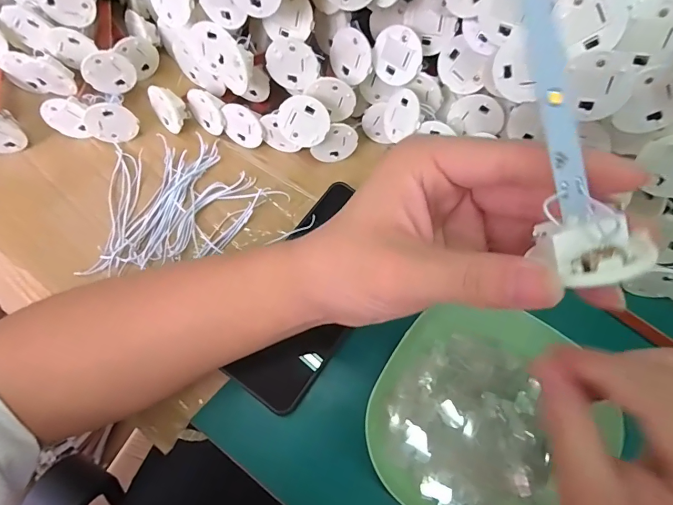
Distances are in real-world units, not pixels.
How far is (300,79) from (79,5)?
0.188 m

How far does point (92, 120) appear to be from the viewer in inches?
12.93

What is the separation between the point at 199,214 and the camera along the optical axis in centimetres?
32.5

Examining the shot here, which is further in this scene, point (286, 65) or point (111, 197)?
point (111, 197)

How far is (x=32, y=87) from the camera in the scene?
367 millimetres

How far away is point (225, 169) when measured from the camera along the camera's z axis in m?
0.344

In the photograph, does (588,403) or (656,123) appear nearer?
(588,403)

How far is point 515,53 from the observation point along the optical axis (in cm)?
24.3

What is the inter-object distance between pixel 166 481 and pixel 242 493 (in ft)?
0.262

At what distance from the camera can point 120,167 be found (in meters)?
0.341

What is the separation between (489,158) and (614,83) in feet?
0.410

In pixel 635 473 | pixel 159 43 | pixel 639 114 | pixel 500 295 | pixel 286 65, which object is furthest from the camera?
pixel 159 43

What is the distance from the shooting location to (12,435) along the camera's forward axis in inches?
8.91

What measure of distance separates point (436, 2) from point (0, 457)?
14.70 inches

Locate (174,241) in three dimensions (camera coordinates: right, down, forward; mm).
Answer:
(-122, -8, 314)

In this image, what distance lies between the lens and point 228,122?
1.106 ft

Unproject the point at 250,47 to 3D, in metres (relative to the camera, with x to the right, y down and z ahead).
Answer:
(-0.064, -0.152, 0.306)

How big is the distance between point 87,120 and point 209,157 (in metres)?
0.097

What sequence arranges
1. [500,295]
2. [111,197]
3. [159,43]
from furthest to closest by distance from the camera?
[159,43], [111,197], [500,295]

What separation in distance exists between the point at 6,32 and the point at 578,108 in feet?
1.417

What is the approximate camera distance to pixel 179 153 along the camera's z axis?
13.48 inches

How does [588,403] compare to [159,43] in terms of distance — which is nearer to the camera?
[588,403]

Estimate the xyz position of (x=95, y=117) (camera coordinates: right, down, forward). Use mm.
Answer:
(-189, -107, 327)
